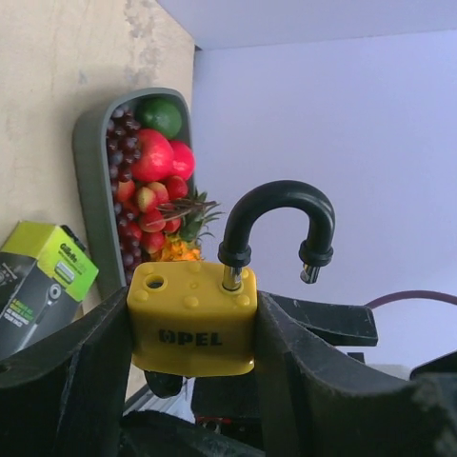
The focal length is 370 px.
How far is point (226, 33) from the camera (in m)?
0.747
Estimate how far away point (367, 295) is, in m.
0.750
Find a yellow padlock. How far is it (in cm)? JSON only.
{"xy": [191, 326], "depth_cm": 12.3}
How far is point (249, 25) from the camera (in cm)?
70.3
